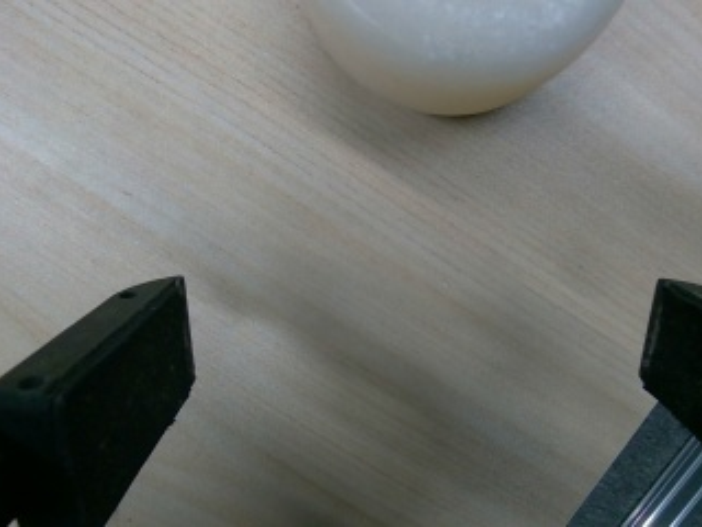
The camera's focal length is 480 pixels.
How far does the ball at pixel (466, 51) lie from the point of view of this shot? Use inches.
approximately 3.3 in
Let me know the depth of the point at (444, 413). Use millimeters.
approximately 131 mm
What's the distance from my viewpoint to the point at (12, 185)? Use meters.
approximately 0.122 m
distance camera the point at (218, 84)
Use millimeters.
approximately 117 mm
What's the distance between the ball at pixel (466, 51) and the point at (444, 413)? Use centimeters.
approximately 9.3 cm
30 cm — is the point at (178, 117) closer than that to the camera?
yes
